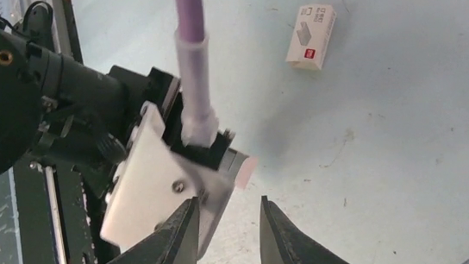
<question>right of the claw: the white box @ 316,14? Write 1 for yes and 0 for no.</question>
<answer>1</answer>
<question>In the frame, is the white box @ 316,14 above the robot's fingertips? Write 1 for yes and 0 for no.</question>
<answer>1.</answer>
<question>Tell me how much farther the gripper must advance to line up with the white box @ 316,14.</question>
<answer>Approximately 228 millimetres.</answer>
